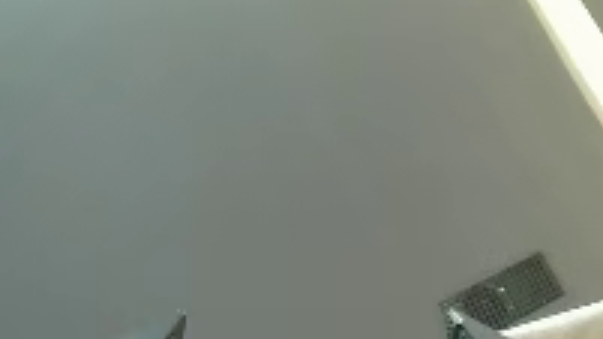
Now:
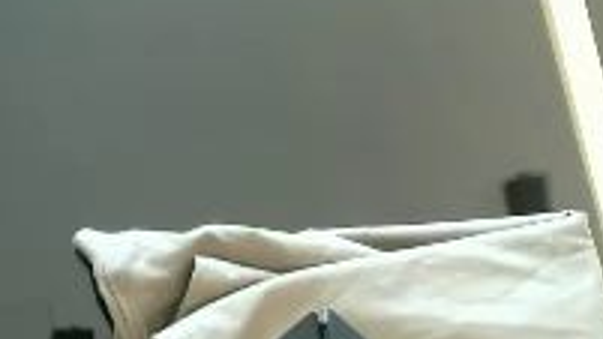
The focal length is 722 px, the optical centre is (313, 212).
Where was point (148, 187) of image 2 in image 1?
out of view
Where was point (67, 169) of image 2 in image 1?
out of view
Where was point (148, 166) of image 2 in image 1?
out of view
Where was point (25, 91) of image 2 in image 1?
out of view
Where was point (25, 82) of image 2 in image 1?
out of view
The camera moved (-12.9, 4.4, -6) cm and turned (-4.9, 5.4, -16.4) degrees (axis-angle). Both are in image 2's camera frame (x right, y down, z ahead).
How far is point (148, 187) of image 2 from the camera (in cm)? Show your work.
In image 1: out of view, so can't triangulate
Depth ~ 42.1 cm
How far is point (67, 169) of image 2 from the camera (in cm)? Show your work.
In image 1: out of view, so can't triangulate
Depth ~ 41.1 cm
